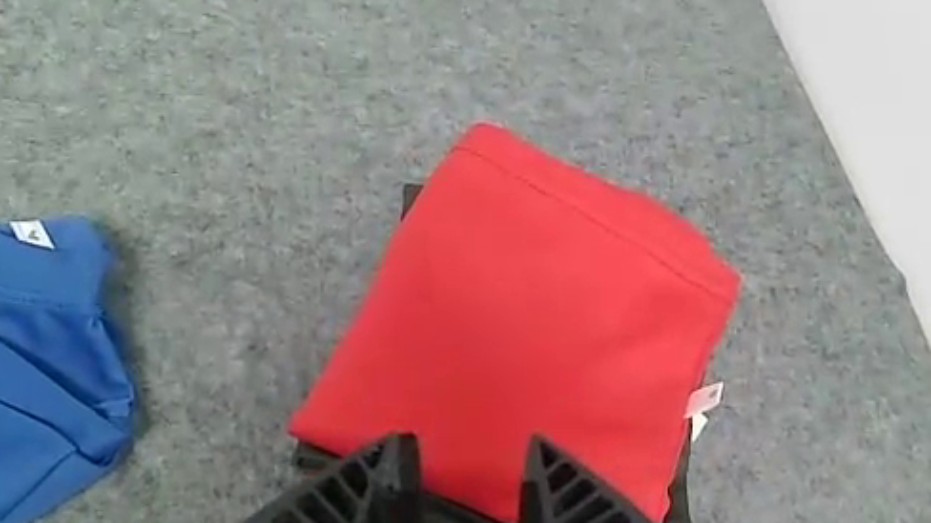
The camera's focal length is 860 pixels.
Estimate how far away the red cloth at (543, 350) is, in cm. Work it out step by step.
Physical size ≈ 13.6 cm
Edges: (375, 272), (683, 416)
Apparent size = √((683 − 375)² + (416 − 272)²) = 340 px
Distance = focal length × physical size ÷ apparent size = 860 × 13.6 ÷ 340 = 34.4 cm
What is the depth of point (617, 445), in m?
0.331
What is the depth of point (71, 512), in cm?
31.5
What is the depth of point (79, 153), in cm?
38.0
